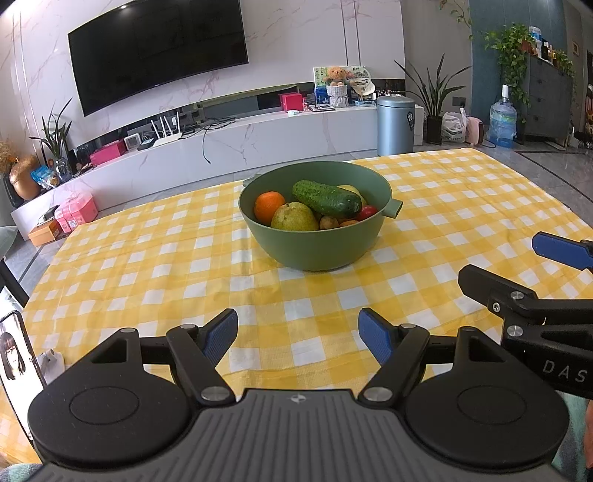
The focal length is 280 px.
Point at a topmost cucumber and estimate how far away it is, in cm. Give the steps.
Position in the image: (326, 198)
Opposite edges: (322, 215), (330, 185)
Span in pixels = √((330 − 322)² + (215 − 185)²) = 31 px
Real span ≈ 3.7 cm
Distance = focal length × real span / span in pixels = 280 × 3.7 / 31 = 33.4 cm
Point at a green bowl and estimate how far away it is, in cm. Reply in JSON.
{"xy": [315, 248], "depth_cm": 29.0}
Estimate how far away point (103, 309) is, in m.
0.320
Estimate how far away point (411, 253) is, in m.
0.347
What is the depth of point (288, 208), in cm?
33.7
